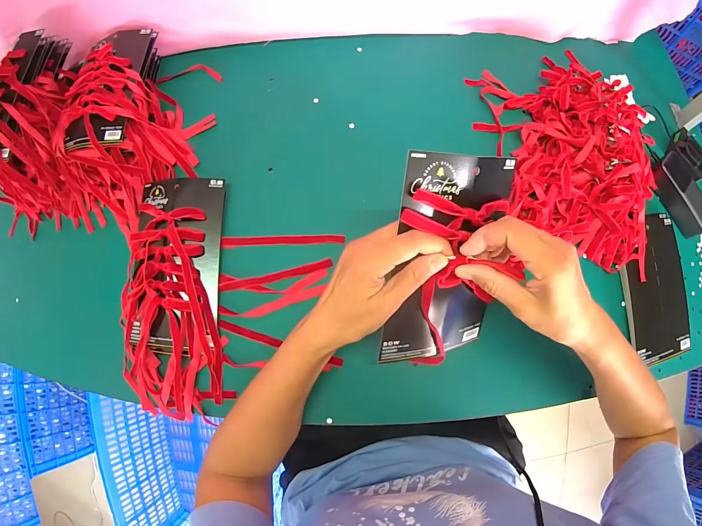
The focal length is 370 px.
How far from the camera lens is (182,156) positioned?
0.428m

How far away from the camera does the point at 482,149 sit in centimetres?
42.9

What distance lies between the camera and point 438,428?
46.3 centimetres

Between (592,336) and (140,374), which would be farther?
(140,374)

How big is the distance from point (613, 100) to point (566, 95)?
74 millimetres

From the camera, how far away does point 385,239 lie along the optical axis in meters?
0.284

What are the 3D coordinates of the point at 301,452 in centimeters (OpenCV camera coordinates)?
(-7.9, 28.2, 48.9)

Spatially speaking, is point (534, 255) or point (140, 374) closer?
point (534, 255)

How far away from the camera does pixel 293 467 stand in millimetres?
479

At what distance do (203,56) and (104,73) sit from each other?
0.530ft

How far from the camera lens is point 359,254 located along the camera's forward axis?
284mm

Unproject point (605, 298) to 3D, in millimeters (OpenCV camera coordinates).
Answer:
(322, 51, 382)

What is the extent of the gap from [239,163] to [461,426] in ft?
1.550

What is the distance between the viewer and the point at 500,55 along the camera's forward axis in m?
0.448

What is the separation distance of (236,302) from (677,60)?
3.826 ft

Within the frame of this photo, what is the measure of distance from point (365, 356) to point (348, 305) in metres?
0.119

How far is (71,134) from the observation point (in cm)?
37.7

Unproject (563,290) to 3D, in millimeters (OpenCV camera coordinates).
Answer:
(151, 22, 230)

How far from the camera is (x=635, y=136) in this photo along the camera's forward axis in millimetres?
346

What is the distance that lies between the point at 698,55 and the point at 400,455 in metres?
1.179
